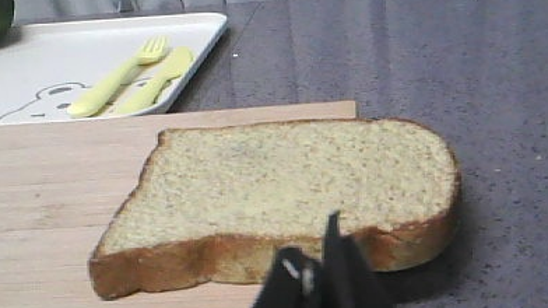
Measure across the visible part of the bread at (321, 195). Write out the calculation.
Actual size ≈ 14.0 cm
Edges: (114, 217), (459, 182)
Apparent size = √((459 − 114)² + (217 − 182)²) = 347 px
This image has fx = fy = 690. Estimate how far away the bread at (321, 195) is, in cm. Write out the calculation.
Distance = focal length × actual size ÷ apparent size = 690 × 14.0 ÷ 347 = 27.8 cm
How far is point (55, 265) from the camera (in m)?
0.284
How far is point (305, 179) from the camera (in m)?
0.290
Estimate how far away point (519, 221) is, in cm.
30.7
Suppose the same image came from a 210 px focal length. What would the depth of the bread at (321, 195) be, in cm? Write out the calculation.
Distance = focal length × actual size ÷ apparent size = 210 × 14.0 ÷ 347 = 8.5 cm
